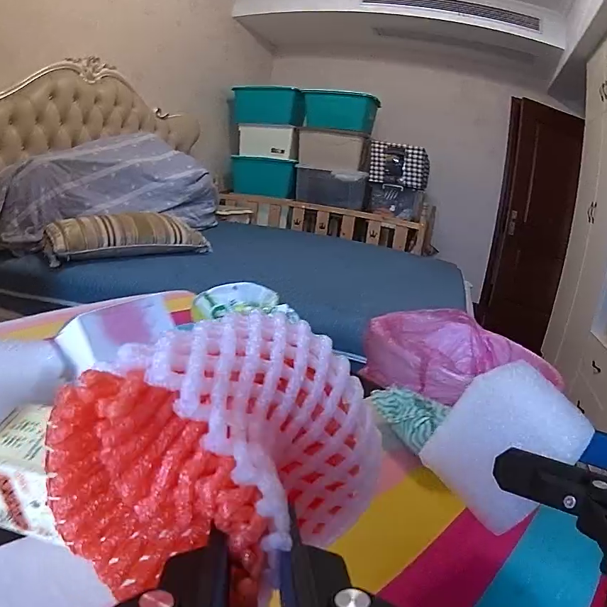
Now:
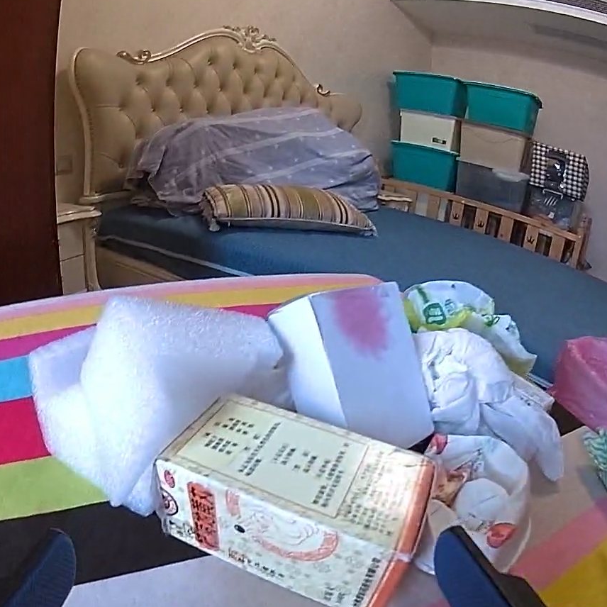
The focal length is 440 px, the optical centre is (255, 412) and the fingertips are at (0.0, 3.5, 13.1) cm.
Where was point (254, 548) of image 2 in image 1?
[50, 520]
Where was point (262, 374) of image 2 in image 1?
[49, 384]
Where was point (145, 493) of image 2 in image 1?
out of view
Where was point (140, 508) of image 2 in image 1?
out of view
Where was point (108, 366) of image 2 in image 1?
out of view
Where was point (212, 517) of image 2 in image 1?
[15, 499]
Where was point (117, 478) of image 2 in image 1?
out of view
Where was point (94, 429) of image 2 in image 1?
out of view
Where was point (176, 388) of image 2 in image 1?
out of view
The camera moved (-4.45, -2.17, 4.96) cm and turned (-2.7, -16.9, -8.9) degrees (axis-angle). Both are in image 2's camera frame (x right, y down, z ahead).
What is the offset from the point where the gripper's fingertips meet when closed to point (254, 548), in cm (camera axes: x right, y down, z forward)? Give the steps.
Same point in image 1: (50, 520)
Lens distortion: large, but it has little effect on this depth
Corrected for the turn = (50, 520) rotated by (2.7, 16.9, 8.9) degrees = (182, 469)
Shift in y = 469 − 548 = -79 px
Pixels from centre = 469 − 412 = 57 px
Depth = (focal length × move down − pixels from centre × move ahead) ÷ shift = (440 × (-2.17) − 57 × 4.96) ÷ (-79) = (-954.8 − 282.72) ÷ (-79) = -1237.52 ÷ (-79) = 15.7 cm
Right of the camera ≈ 0.0 cm
Down from the camera ≈ 5.0 cm
Offset = (right, down, depth) − fingertips = (0.0, 5.0, 15.7) − (0.0, 3.5, 13.1) = (0.0, 1.5, 2.6) cm
Would closing now pinch that exact spot? no
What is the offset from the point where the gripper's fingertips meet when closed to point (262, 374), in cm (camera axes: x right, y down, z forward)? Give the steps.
Same point in image 1: (49, 384)
Lens distortion: too large to triangulate
Estimated depth ≈ 20.3 cm
Right of the camera = (x − centre x) × depth ÷ focal length = (262 − 255) × 20.3 ÷ 440 = 0.3 cm
Down from the camera = (y − centre y) × depth ÷ focal length = (374 − 412) × 20.3 ÷ 440 = -1.8 cm
Offset = (right, down, depth) − fingertips = (0.3, -1.8, 20.3) − (0.0, 3.5, 13.1) = (0.3, -5.3, 7.2) cm
Would closing now pinch that exact spot? no
